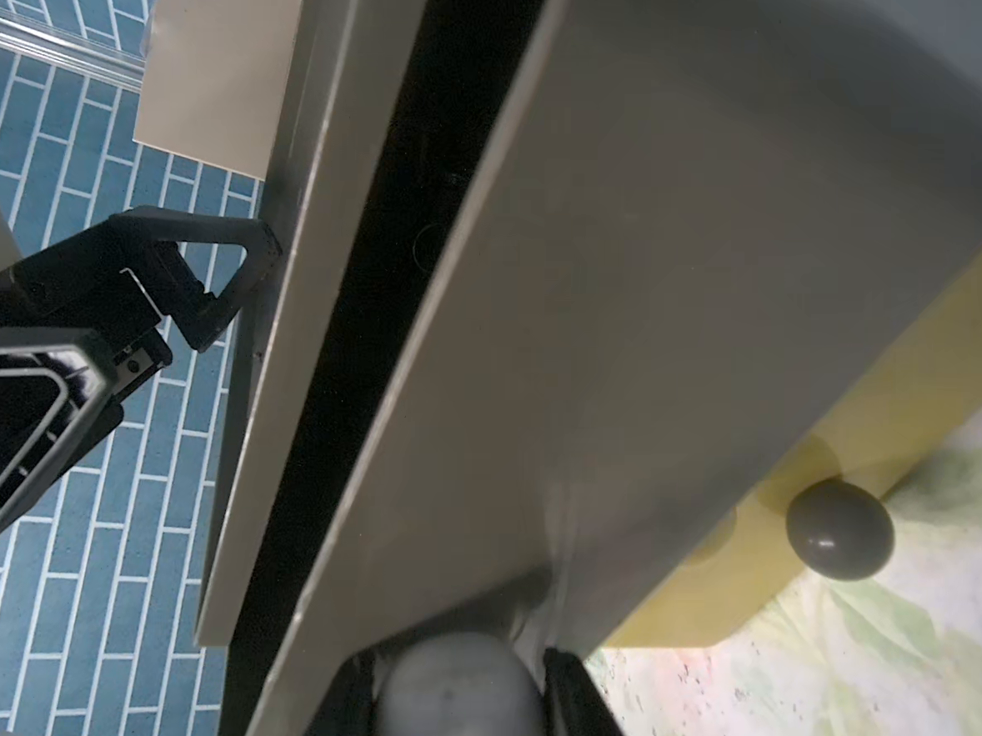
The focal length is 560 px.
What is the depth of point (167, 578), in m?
0.76
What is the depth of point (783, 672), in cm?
22.5
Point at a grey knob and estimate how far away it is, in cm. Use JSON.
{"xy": [840, 525], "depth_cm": 17.2}
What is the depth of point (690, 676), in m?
0.26
